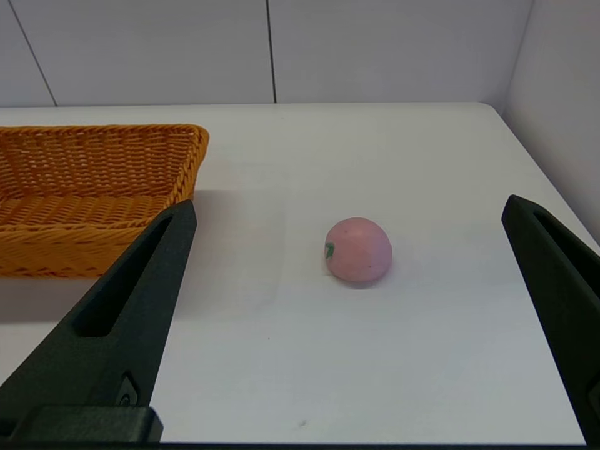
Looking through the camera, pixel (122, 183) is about 0.50 metres away.
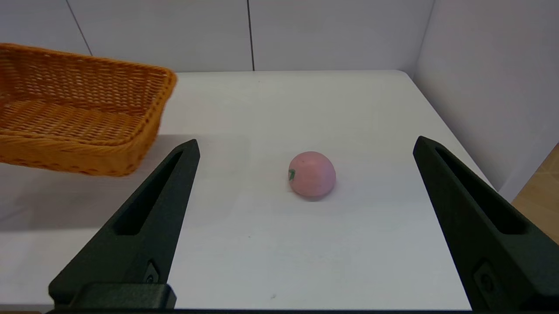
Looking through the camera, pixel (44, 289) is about 0.32 metres away.
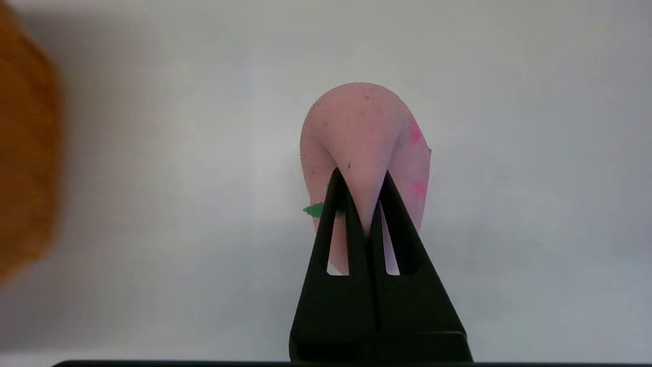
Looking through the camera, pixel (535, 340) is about 0.26 metres away.
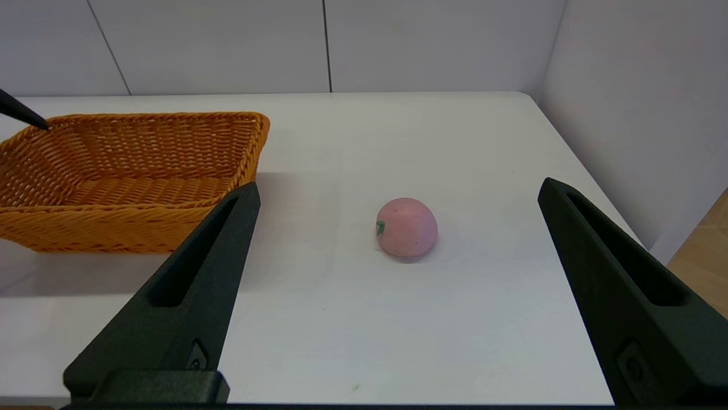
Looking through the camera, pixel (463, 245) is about 0.43 metres away.
